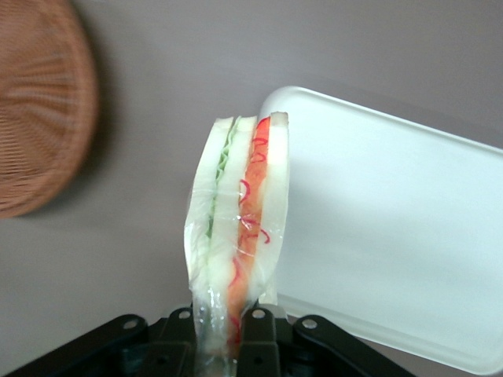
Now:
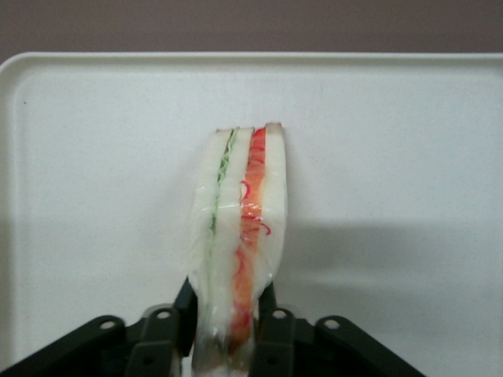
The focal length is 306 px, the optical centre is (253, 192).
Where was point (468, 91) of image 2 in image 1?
out of view
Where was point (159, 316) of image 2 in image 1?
on the gripper
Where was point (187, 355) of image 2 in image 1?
on the gripper
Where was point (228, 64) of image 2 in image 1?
[414, 126]
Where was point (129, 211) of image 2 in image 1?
[322, 195]
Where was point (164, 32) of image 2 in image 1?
[381, 94]
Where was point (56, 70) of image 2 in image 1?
[306, 97]
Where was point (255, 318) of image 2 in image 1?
moved
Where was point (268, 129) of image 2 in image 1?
moved
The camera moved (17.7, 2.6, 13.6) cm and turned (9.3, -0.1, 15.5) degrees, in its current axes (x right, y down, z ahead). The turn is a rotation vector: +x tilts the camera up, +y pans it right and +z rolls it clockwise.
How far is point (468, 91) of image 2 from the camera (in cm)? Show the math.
Same point in image 1: out of view, so can't triangulate
Depth ≈ 20.2 cm
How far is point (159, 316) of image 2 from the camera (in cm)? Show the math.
Same point in image 1: it moves with the camera, so can't triangulate
Depth ≈ 11.6 cm
